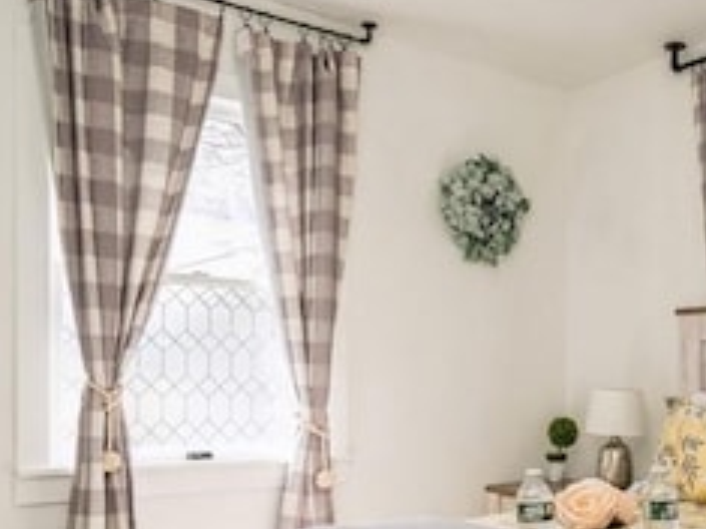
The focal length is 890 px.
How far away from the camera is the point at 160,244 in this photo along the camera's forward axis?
3366 millimetres

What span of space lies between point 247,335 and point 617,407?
4.97ft

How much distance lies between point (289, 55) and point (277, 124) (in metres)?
0.27

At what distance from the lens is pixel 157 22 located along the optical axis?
3.45 metres

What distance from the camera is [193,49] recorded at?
351 cm

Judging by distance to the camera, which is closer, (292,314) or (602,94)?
(292,314)

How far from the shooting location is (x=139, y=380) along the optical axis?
11.4 ft

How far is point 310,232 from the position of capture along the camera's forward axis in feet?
12.1

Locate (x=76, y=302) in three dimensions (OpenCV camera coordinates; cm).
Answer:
(-85, 15, 322)

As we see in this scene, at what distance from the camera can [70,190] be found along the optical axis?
10.7 feet

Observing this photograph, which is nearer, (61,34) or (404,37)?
(61,34)

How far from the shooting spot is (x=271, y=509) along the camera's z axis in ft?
11.6

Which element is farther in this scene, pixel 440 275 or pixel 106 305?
pixel 440 275

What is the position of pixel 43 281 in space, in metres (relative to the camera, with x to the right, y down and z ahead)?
(-0.97, 0.08, 3.30)

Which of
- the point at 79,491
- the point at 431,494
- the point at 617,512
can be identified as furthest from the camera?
the point at 431,494

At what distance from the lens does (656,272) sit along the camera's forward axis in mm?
3825

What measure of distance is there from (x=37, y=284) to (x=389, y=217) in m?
1.35

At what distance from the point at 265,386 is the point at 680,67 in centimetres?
220

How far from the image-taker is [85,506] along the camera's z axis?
10.2 feet

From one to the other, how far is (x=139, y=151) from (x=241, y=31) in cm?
64

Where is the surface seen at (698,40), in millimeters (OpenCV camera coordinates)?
(1457, -955, 3693)

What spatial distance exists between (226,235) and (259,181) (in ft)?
0.79

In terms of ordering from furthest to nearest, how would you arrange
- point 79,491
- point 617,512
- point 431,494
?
point 431,494, point 79,491, point 617,512
